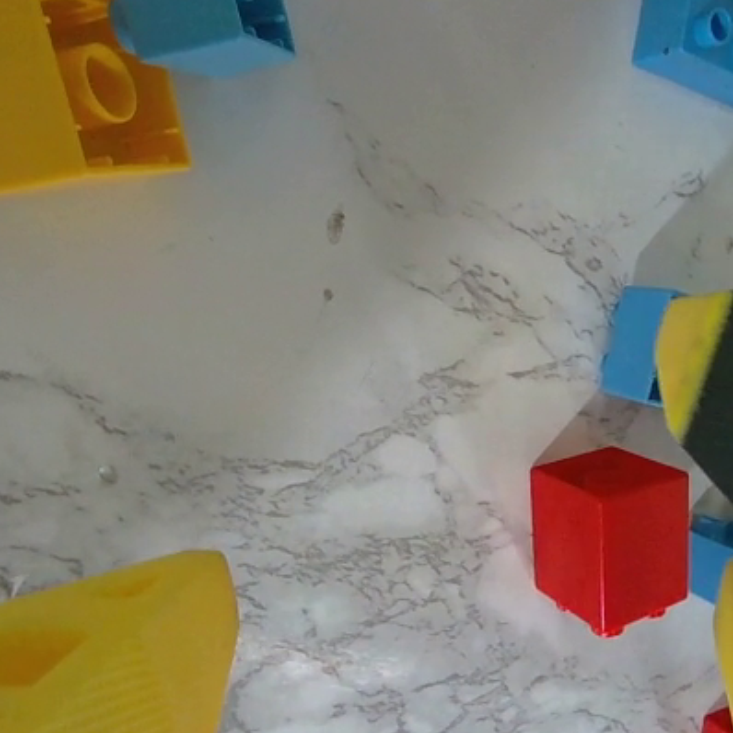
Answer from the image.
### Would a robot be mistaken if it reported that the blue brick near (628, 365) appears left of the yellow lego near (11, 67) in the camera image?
yes

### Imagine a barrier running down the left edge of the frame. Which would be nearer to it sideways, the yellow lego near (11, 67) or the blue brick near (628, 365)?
the yellow lego

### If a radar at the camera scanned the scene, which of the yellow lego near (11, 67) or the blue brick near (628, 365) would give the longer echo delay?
the blue brick

